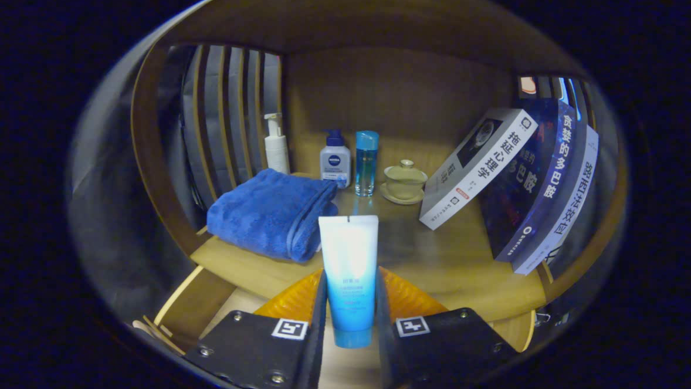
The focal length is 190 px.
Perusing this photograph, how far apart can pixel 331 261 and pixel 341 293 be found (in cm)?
2.8

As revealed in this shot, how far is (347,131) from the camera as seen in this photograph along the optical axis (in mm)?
386

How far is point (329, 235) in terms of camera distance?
119 millimetres

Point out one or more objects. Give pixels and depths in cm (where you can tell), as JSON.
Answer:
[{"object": "open drawer", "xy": [195, 301]}, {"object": "white-to-blue squeeze tube", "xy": [348, 275], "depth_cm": 11.8}, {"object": "countertop", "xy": [441, 260], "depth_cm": 21.6}]

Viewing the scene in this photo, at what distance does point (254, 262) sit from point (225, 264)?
44mm

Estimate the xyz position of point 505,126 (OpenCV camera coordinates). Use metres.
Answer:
(0.202, -0.102, 0.165)

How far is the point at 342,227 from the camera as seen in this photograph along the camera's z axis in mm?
118

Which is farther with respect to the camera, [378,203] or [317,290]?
[378,203]

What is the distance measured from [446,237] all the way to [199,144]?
0.398 m

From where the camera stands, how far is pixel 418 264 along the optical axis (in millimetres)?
214

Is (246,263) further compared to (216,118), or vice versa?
(216,118)

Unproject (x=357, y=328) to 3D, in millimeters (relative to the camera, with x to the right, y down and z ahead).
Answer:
(8, 117, 112)

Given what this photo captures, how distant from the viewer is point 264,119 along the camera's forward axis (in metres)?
0.332

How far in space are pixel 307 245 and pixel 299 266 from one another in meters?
0.034

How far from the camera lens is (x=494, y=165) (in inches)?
7.30

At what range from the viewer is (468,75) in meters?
0.246

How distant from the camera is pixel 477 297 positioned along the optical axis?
154mm

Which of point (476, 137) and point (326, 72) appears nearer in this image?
point (476, 137)
